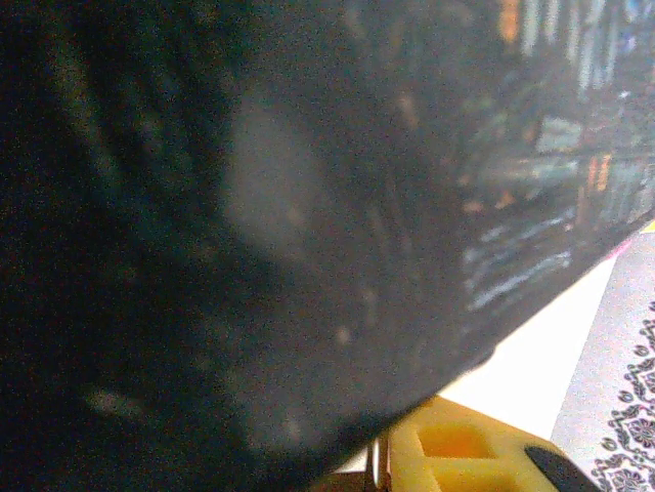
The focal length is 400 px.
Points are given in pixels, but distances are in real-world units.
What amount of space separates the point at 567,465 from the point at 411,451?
0.022m

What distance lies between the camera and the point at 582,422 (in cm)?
48.5

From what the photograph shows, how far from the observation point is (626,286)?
52.2 centimetres

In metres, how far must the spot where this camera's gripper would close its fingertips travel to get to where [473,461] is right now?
0.041

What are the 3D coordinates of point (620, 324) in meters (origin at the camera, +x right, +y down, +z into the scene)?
(0.383, 0.096, 0.508)

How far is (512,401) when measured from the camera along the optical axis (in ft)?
1.052

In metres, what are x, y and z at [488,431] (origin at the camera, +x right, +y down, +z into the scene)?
(0.028, 0.030, 0.067)

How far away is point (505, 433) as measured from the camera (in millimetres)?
66

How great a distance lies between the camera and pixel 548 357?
365 mm

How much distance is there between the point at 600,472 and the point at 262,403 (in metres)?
0.577

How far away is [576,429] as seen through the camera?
485 millimetres

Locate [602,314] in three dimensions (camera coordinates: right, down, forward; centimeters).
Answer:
(37.0, 8.5, 52.3)

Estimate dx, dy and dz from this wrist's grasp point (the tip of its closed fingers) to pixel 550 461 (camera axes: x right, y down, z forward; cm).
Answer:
(3.3, -0.3, -3.6)

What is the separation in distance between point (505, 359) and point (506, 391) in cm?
3.5

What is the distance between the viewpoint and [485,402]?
0.279 m

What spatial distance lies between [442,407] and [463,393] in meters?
0.194

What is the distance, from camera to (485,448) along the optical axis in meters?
0.064

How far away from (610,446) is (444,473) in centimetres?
55.0

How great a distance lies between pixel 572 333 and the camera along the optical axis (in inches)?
16.02
